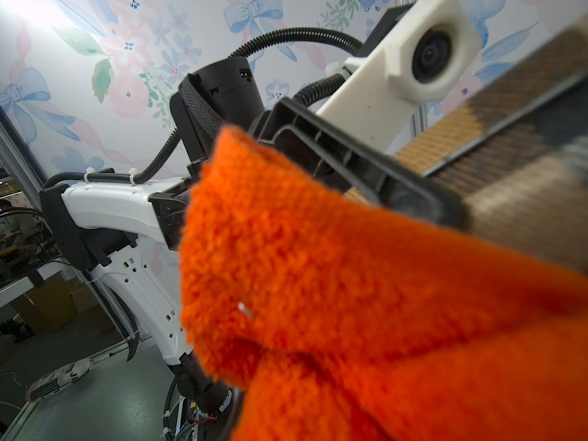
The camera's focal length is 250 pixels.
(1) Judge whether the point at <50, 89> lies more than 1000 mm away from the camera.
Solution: no
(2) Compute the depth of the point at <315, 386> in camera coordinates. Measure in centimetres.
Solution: About 5.2 cm from the camera.
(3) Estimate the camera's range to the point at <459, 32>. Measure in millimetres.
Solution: Approximately 115 mm.
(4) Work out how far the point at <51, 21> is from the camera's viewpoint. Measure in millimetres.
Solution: Looks like 490 mm.
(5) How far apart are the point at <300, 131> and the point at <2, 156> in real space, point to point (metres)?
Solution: About 0.791 m, straight-line.
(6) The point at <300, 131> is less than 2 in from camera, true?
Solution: no
